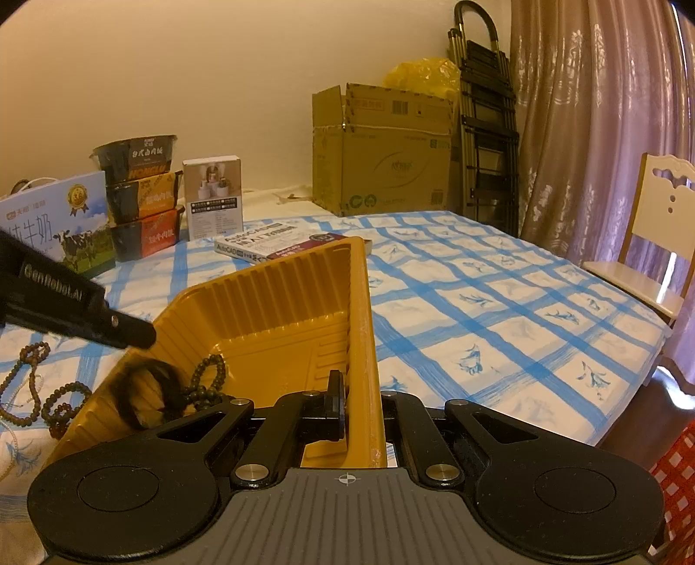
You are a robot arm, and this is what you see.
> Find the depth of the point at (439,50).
1285 millimetres
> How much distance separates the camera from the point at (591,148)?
1089 millimetres
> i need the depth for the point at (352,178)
897 millimetres
